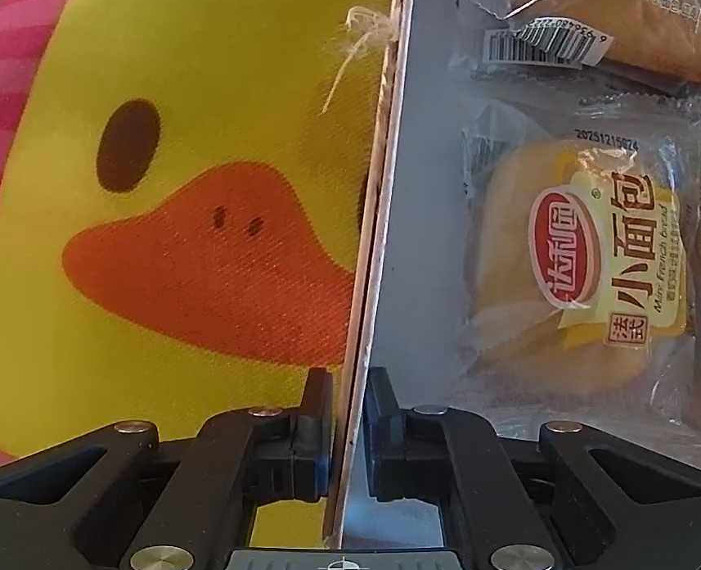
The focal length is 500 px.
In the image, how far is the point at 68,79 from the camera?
17.8cm

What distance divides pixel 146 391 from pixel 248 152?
9.5 centimetres

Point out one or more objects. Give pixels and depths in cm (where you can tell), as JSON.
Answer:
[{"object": "white cardboard box", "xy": [397, 154]}, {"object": "duck", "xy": [177, 187], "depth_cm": 17.4}, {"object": "small French bread pack", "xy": [577, 269]}]

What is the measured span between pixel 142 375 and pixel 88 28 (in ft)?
0.492

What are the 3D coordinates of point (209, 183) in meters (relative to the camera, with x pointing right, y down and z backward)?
(-0.051, -0.036, -0.174)

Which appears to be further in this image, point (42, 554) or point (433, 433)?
point (433, 433)

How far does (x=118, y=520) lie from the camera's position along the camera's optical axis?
70mm

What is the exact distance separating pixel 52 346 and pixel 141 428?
0.114 m

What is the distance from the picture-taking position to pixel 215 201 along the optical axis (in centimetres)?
17.3

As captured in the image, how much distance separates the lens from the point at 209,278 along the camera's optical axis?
0.172 meters

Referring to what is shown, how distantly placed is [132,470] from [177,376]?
9.7 centimetres

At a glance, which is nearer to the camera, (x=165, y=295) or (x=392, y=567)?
(x=392, y=567)

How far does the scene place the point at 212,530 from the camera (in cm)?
6.1

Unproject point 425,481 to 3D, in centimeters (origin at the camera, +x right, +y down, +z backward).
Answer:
(1.5, 3.8, -9.2)

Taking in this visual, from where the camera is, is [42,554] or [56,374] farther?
[56,374]

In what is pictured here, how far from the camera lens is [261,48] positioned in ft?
0.575

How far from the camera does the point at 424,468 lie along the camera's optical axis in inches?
3.59

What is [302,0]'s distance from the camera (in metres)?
0.176
